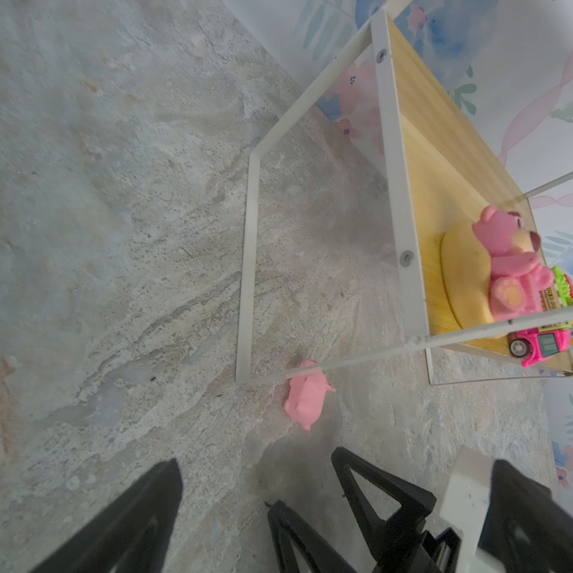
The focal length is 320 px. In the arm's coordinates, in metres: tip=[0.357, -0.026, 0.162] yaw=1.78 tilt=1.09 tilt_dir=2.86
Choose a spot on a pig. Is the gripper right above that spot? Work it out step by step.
Pig: at (307, 397)
Going straight down, the gripper lands at: (160, 466)
Gap right in the picture ~ 0.104 m
Gap up in the picture ~ 0.045 m
Picture right, in the arm's axes = (cos(yaw), sin(yaw)) = (cos(1.78), sin(1.78)) = (-0.208, 0.978)
Picture up, in the arm's axes = (-sin(yaw), cos(yaw)) = (-0.978, -0.208)
Move = gap right * picture right + gap up * picture up = 0.104 * (-0.208, 0.978) + 0.045 * (-0.978, -0.208) = (-0.066, 0.092) m
Goal = tip + move = (0.357, -0.026) + (-0.066, 0.092) = (0.291, 0.066) m
Length of the move = sqrt((-0.066)**2 + 0.092**2) = 0.113 m
Lined up (within 0.02 m)? 0.113 >= 0.02, so no
